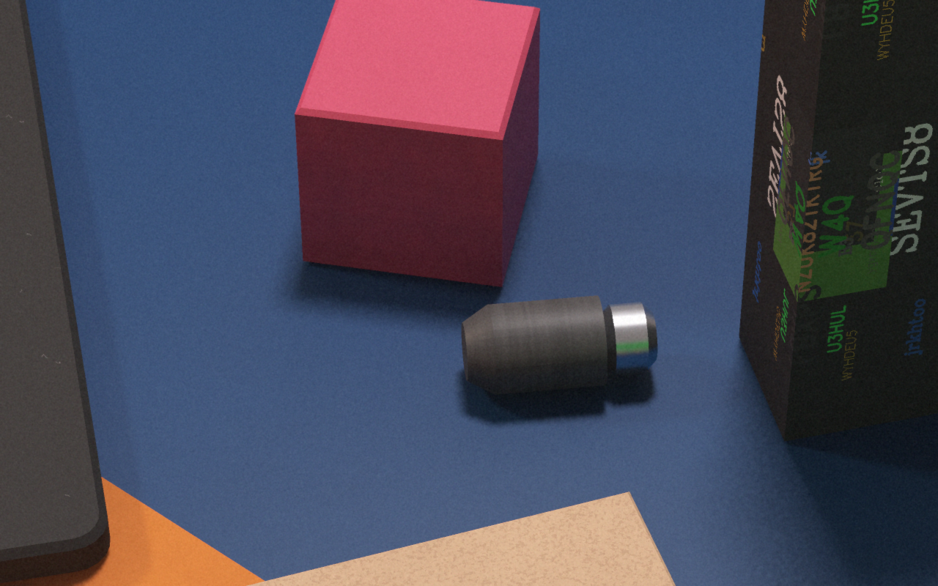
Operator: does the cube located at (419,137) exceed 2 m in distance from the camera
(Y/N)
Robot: N
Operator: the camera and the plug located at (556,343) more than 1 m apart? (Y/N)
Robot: N
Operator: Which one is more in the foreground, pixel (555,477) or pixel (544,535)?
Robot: pixel (544,535)
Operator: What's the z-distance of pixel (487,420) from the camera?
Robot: 0.818 m
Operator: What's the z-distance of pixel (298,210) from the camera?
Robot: 0.878 m
